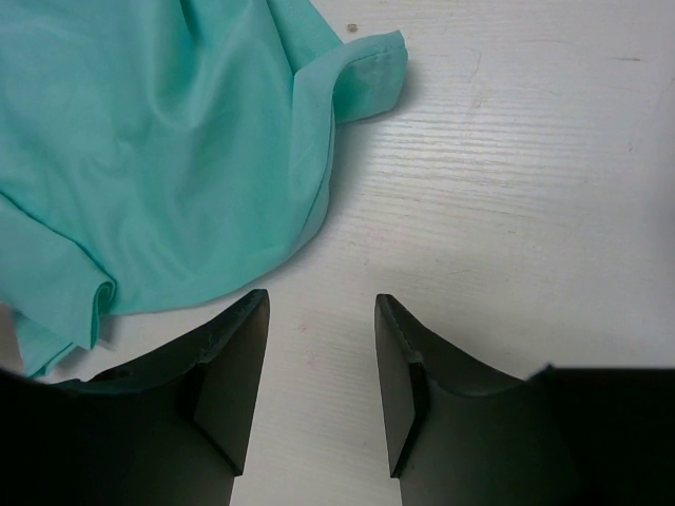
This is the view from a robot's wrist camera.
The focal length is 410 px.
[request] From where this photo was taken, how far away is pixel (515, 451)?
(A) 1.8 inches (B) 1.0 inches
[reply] A
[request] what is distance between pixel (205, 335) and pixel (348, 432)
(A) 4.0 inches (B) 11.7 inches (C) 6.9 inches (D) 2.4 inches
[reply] C
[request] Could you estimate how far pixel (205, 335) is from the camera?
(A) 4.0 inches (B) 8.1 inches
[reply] A
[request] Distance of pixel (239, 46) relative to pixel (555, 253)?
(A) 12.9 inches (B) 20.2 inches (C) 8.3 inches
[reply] C
